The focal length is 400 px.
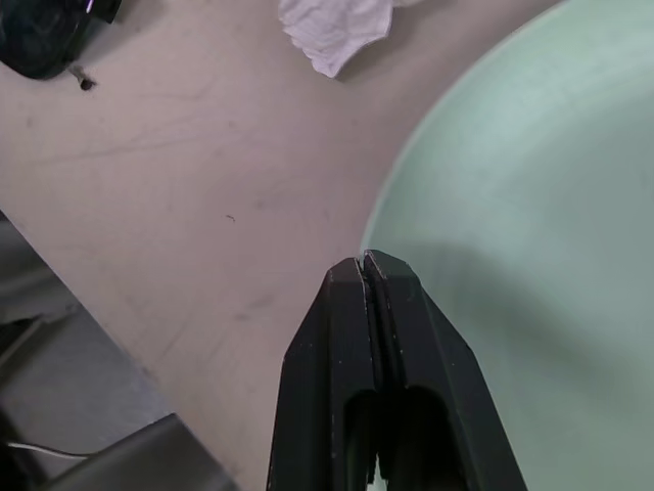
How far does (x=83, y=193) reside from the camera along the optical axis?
162 millimetres

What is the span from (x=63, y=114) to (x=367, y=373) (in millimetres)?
180

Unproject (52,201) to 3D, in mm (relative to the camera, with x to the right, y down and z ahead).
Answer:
(-111, -18, 163)

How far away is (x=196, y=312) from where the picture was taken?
14.2cm

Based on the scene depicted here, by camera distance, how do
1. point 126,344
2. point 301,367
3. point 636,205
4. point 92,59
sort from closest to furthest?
point 301,367 < point 636,205 < point 126,344 < point 92,59

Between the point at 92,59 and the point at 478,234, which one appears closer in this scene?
the point at 478,234

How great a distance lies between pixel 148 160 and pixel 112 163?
0.016 m

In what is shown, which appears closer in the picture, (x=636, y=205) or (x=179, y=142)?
(x=636, y=205)

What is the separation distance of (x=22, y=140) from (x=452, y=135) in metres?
0.178

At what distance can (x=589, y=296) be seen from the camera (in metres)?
0.099

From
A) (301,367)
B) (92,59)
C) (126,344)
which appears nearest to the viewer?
(301,367)

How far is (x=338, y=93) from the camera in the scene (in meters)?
0.149

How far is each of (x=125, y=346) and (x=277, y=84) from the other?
113 millimetres

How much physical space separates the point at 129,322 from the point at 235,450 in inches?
2.32

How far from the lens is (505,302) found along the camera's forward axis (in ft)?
0.340

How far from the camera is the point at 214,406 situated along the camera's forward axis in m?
0.132

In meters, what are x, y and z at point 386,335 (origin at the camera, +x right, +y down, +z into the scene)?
(0.011, 0.015, 0.068)

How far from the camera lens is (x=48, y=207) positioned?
16.3 cm

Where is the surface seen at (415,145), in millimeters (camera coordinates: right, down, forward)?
(25, -26, 107)

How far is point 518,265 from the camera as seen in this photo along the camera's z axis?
10.5 cm

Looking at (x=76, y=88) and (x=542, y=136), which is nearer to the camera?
(x=542, y=136)

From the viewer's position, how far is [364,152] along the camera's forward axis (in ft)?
0.463

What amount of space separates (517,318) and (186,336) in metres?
0.105
